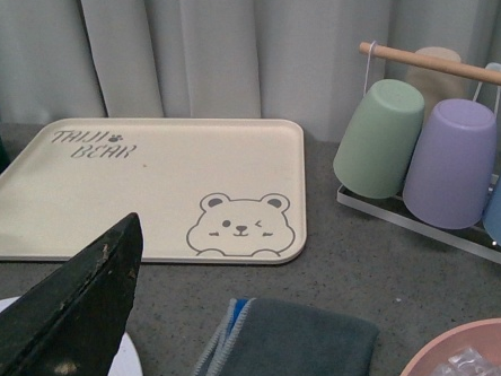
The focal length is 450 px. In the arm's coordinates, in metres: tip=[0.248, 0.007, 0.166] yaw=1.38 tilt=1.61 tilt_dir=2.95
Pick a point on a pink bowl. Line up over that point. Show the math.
Pink bowl: pixel (494, 338)
Where the gripper would land: below the picture
Error right in the picture ≈ 0.123 m
Error up in the picture ≈ 0.111 m
Picture right, in the arm's axes = (cos(yaw), sin(yaw)) = (cos(1.38), sin(1.38)) = (0.190, 0.982)
Picture up, in the arm's axes = (-sin(yaw), cos(yaw)) = (-0.982, 0.190)
Move = error right × picture right + error up × picture up = 0.123 × (0.190, 0.982) + 0.111 × (-0.982, 0.190) = (-0.086, 0.142) m
Goal = tip + move = (0.248, 0.007) + (-0.086, 0.142) = (0.162, 0.149) m
Distance to move = √((-0.086)² + 0.142²) = 0.166 m
Lined up already (within 0.02 m)? 0.166 ≥ 0.02, so no
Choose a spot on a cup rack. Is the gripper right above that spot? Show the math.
Cup rack: pixel (472, 239)
Where the gripper would land: below the picture
Error right in the picture ≈ 0.179 m
Error up in the picture ≈ 0.271 m
Picture right, in the arm's axes = (cos(yaw), sin(yaw)) = (cos(1.38), sin(1.38)) = (0.190, 0.982)
Picture up, in the arm's axes = (-sin(yaw), cos(yaw)) = (-0.982, 0.190)
Move = error right × picture right + error up × picture up = 0.179 × (0.190, 0.982) + 0.271 × (-0.982, 0.190) = (-0.232, 0.227) m
Goal = tip + move = (0.248, 0.007) + (-0.232, 0.227) = (0.016, 0.234) m
Distance to move = √((-0.232)² + 0.227²) = 0.325 m
Lined up (within 0.02 m)? 0.325 ≥ 0.02, so no
